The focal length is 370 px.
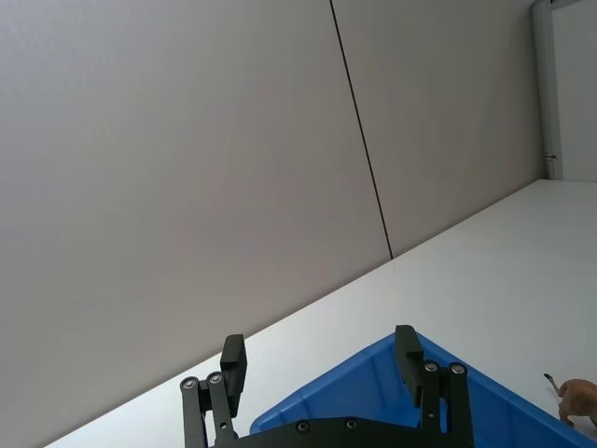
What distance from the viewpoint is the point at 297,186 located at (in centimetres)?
55.5

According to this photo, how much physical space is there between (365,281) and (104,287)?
15.04 inches

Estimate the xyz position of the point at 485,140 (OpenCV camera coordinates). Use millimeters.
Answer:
(362, -152, 713)

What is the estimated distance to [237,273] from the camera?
1.745 feet

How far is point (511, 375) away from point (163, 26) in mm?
547

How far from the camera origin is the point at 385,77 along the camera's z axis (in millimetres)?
594

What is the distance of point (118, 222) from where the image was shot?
1.476ft

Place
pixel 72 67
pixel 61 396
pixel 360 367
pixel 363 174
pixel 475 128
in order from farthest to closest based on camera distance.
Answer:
pixel 475 128
pixel 363 174
pixel 61 396
pixel 72 67
pixel 360 367

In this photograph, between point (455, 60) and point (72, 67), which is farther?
point (455, 60)

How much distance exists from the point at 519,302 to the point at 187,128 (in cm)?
47.5

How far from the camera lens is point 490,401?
0.273 meters

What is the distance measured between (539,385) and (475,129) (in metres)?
0.497

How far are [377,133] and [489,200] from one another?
0.314 meters

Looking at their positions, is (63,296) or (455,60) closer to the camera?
(63,296)

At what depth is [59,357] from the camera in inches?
17.26

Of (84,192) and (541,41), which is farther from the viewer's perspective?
(541,41)

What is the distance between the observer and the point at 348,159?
588 millimetres

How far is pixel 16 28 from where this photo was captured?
0.385m

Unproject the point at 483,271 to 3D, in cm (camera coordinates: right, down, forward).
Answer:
(27.1, 7.8, 54.0)

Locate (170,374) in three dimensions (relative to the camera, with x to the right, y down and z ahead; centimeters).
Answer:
(-18.0, 21.6, 50.5)

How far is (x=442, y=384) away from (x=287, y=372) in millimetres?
336

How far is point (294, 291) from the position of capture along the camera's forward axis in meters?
0.580

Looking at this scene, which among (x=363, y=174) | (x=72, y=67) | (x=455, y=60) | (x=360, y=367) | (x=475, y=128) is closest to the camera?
(x=360, y=367)
